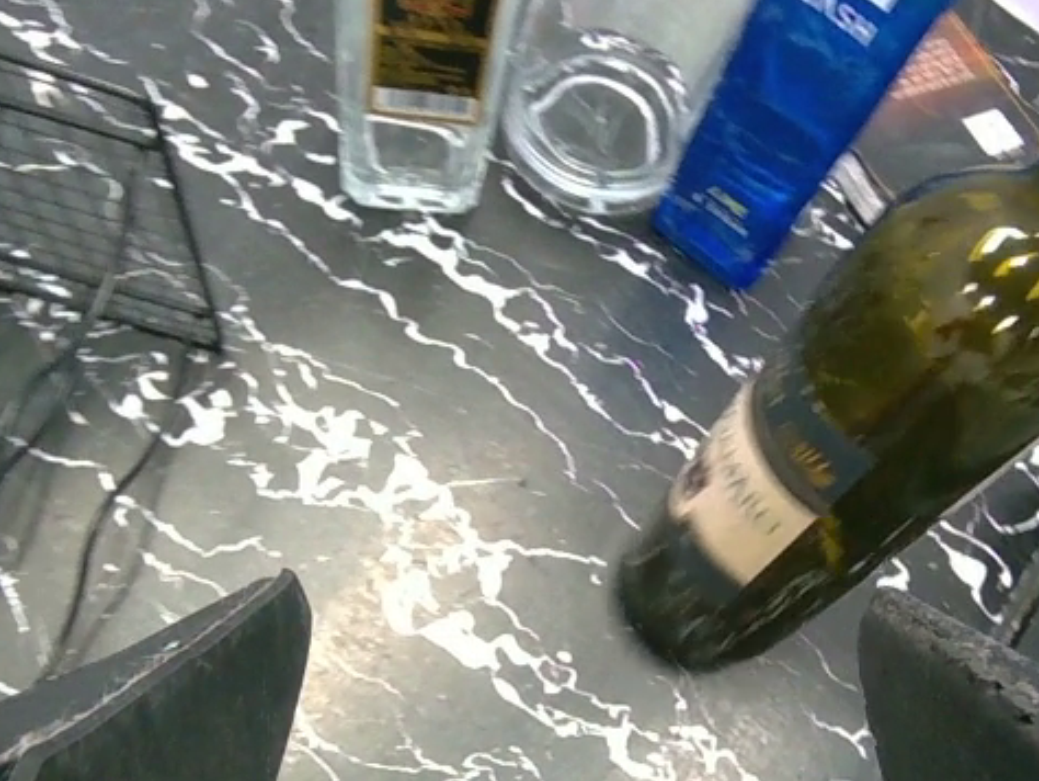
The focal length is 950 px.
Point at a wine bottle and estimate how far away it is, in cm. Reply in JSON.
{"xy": [952, 349], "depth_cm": 23.0}
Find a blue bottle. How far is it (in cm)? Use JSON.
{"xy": [842, 12], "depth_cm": 32.6}
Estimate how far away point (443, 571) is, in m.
0.382
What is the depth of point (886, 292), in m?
0.238
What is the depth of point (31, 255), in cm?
38.8
